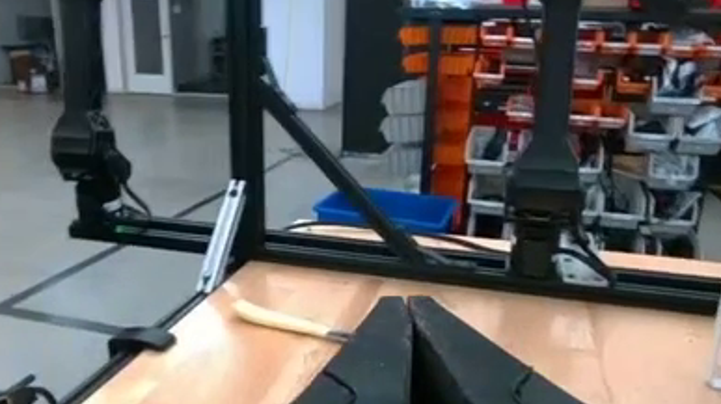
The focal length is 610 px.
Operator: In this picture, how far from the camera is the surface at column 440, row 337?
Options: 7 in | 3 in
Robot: 3 in
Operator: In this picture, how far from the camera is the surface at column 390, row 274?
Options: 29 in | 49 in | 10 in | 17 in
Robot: 29 in
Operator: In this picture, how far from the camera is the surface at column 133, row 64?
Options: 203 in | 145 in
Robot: 203 in
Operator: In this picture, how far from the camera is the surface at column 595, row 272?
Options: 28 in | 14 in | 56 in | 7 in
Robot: 28 in
